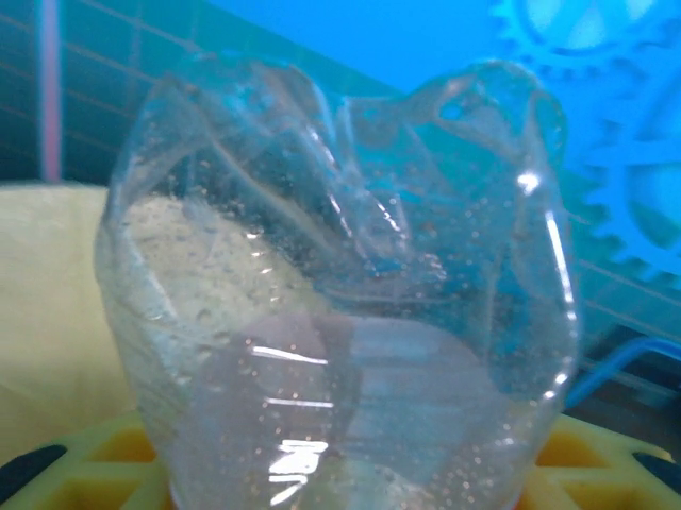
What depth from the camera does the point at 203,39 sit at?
0.29 m

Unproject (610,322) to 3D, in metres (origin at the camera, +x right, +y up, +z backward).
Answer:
(0.271, -0.069, -0.412)

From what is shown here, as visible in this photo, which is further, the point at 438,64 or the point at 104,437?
the point at 438,64

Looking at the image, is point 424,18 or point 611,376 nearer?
point 424,18

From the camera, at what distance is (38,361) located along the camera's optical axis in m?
0.27

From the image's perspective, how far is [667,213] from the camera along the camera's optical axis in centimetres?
34.0

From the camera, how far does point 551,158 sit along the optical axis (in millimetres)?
321

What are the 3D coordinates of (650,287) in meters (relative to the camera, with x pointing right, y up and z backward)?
(0.291, -0.031, -0.384)

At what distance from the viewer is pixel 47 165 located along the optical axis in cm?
35.8

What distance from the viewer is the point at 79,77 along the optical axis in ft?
1.03

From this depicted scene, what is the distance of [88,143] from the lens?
0.34 m

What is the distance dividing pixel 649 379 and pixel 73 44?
63.1cm

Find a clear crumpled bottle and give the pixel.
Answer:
(341,276)

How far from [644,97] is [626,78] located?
21 millimetres

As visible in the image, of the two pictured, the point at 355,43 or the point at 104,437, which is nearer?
the point at 104,437

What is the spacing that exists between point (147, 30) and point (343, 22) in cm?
14.0

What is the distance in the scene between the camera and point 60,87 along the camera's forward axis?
31.9 centimetres

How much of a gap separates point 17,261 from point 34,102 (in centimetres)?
15.9
